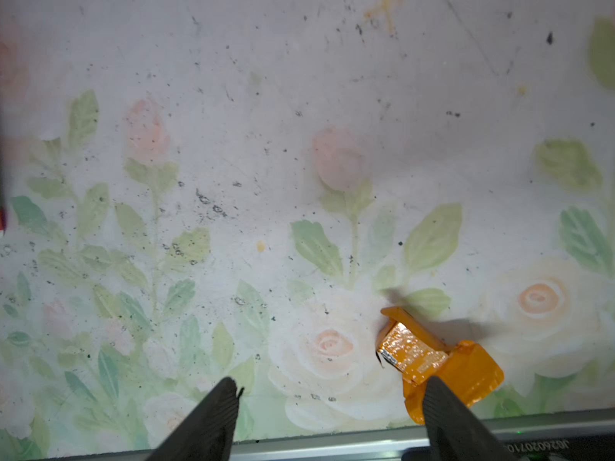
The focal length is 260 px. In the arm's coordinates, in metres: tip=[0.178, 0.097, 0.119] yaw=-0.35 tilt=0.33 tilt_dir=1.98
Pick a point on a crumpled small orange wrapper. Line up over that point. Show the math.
Crumpled small orange wrapper: at (438, 355)
Where the gripper would land: (359, 280)
Offset right in the image ≈ 0.058 m
Offset up in the image ≈ -0.039 m
Image right, in the arm's axes = (cos(yaw), sin(yaw)) = (cos(-0.35), sin(-0.35)) = (0.939, -0.343)
Image up, in the arm's axes = (-sin(yaw), cos(yaw)) = (0.343, 0.939)
Move = offset right · image right + offset up · image up = 0.058 · (0.939, -0.343) + (-0.039) · (0.343, 0.939) = (0.041, -0.057) m
New position = tip + move = (0.178, 0.097) + (0.041, -0.057) = (0.219, 0.040) m
Length of the move = √(0.041² + (-0.057)²) = 0.070 m
Already lined up (within 0.02 m)? 0.070 ≥ 0.02, so no
